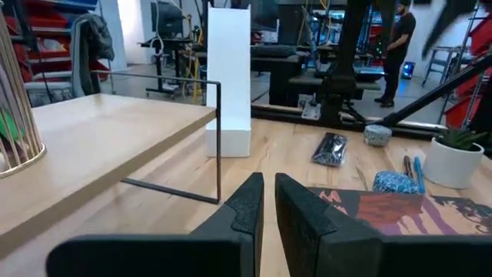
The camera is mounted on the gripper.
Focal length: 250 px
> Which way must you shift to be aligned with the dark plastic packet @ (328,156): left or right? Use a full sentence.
Relative to the end effector, the dark plastic packet @ (328,156) falls on the right.
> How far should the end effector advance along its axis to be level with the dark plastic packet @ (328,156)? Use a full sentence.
The dark plastic packet @ (328,156) lies ahead of the gripper tips, along the gripper axis, by 389 millimeters.
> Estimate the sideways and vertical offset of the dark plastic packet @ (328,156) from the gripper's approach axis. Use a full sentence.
In the gripper's frame, pointing the fingers straight at the dark plastic packet @ (328,156) calls for a shift of 159 millimeters right and 156 millimeters down.
